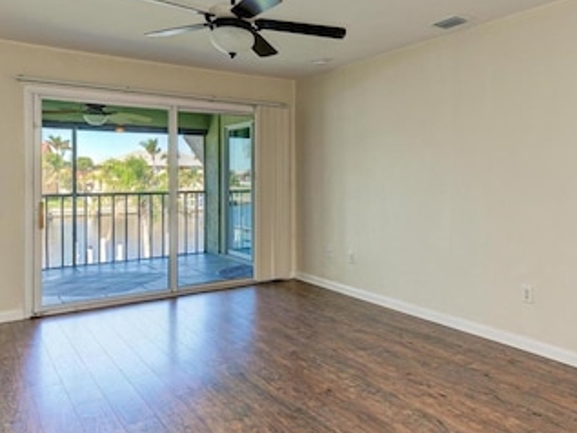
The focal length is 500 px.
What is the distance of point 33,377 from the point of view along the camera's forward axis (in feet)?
12.1

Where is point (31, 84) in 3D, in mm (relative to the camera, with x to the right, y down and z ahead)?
(-2306, -1253, 5034)

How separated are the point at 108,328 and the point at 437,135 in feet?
10.9

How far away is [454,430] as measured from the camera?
2.57 m

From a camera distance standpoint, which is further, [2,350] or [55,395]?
[2,350]

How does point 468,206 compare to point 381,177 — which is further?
point 381,177

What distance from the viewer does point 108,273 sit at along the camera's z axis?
21.4ft

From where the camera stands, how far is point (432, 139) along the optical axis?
4362 mm

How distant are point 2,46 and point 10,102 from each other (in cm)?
51

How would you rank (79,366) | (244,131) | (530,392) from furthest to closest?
(244,131) > (79,366) > (530,392)

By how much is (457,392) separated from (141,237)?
4384 mm

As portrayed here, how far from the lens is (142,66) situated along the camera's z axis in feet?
17.9

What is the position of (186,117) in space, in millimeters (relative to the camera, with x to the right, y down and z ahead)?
(-1090, -1147, 5857)

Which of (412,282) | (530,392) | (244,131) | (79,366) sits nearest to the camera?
(530,392)

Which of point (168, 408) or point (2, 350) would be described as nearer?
point (168, 408)

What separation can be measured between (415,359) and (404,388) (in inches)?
19.9

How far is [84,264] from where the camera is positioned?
6.58 meters

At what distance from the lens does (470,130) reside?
3.95 metres

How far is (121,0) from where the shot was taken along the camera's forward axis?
358 cm

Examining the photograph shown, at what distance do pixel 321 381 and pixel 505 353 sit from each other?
4.58ft

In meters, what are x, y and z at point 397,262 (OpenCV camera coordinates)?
(1.12, 0.45, 4.88)

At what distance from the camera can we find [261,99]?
6114 mm

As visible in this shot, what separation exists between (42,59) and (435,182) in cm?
387
